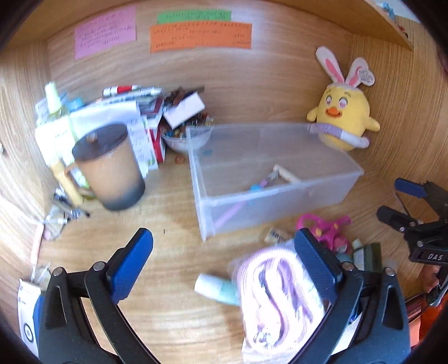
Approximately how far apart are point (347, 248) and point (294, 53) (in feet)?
1.376

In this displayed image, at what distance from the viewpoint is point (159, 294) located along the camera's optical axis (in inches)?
6.07

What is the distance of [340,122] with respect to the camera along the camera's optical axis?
12.26 inches

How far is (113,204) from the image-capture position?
218 mm

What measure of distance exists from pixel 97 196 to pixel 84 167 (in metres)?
0.057

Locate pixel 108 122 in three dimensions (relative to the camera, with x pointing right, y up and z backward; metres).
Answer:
(-0.174, 0.089, -0.206)

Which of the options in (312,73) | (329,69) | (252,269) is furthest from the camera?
(312,73)

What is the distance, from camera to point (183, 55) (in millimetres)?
273

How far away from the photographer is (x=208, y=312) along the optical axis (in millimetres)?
144

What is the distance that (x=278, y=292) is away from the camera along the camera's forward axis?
0.431 ft

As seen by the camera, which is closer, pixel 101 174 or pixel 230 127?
pixel 101 174

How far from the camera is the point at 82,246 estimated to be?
0.181 metres

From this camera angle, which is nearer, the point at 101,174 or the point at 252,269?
the point at 252,269

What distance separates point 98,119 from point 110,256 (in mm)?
196

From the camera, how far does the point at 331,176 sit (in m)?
0.191

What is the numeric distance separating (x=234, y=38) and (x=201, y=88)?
0.136m

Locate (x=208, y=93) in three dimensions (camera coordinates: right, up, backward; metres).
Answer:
(-0.035, 0.192, -0.344)
